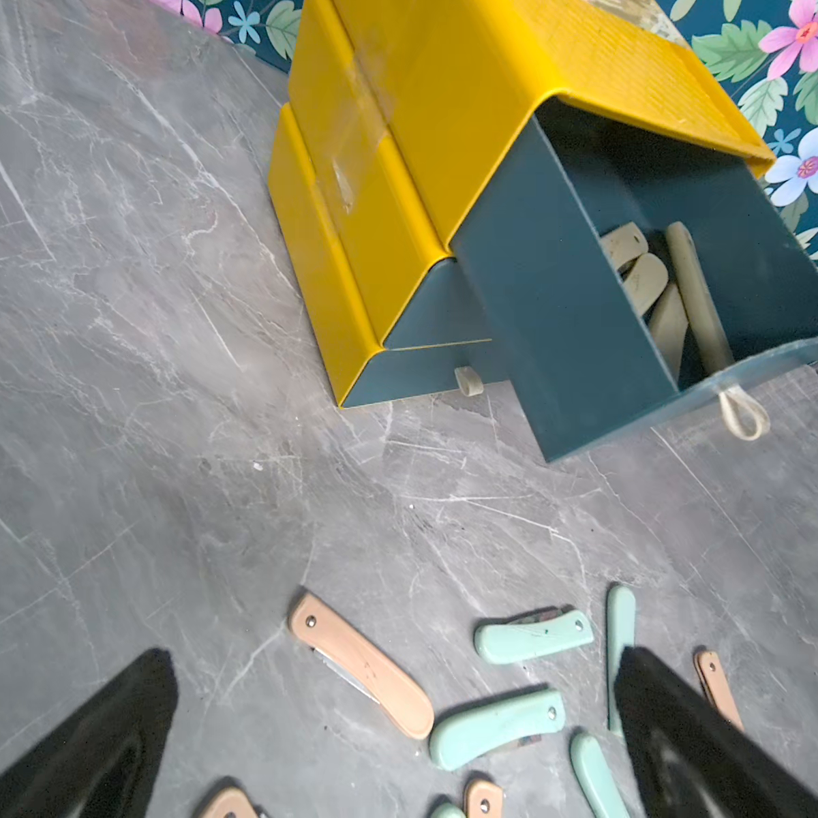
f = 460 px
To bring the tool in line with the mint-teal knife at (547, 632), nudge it right.
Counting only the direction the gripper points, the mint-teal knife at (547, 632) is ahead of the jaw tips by 15.3 cm.
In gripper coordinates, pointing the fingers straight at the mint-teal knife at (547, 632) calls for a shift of 9.7 cm to the right and 18.0 cm down.
